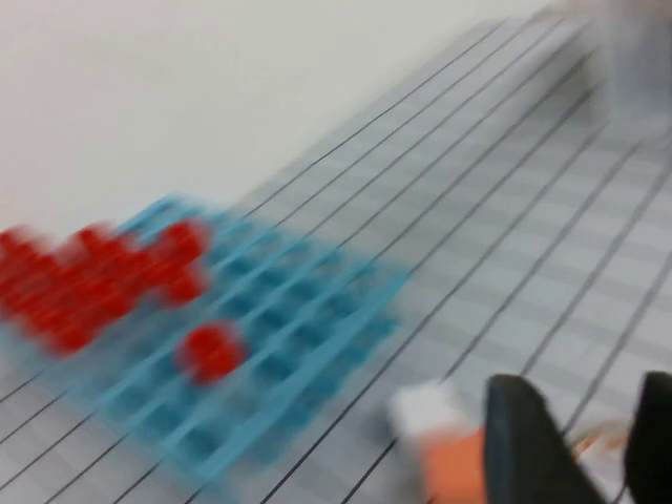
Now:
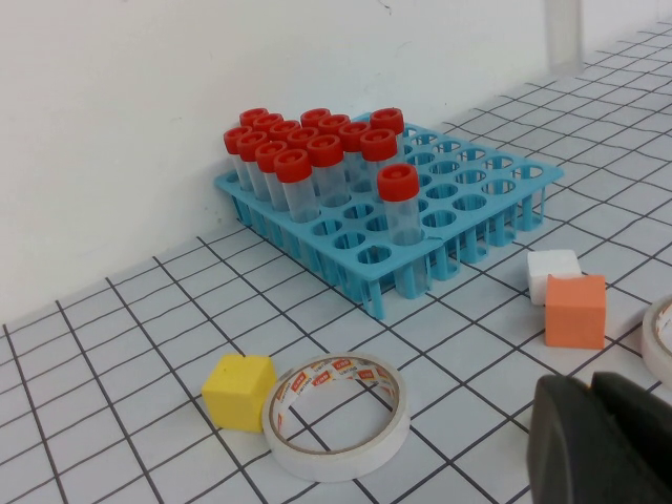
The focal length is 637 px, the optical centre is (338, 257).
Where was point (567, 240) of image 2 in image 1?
[432, 350]
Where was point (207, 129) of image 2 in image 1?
out of view
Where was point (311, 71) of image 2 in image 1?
[82, 168]
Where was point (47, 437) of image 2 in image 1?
out of view
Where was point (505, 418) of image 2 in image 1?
out of view
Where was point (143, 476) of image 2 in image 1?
out of view
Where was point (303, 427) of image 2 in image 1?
out of view
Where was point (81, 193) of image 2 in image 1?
out of view
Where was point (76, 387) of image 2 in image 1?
out of view
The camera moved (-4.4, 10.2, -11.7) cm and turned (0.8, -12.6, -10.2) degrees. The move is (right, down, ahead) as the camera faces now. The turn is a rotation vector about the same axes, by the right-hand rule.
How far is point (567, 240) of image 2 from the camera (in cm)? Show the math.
Same point in image 1: (432, 350)
Lens distortion: small
Corrected for the turn = (432, 350) rotated by (-0.8, 12.6, 10.2) degrees = (562, 394)
Shift in y = 394 − 240 = 154 px
Pixels from centre = 394 − 257 = 137 px
Depth = (focal length × move down − pixels from centre × move ahead) / shift = (637 × 10.2 − 137 × (-11.7)) / 154 = (6497.4 − (-1602.9)) / 154 = 8100.3 / 154 = 52.6 cm
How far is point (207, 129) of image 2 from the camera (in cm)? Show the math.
Same point in image 1: out of view, so can't triangulate
Estimated depth ≈ 61.6 cm
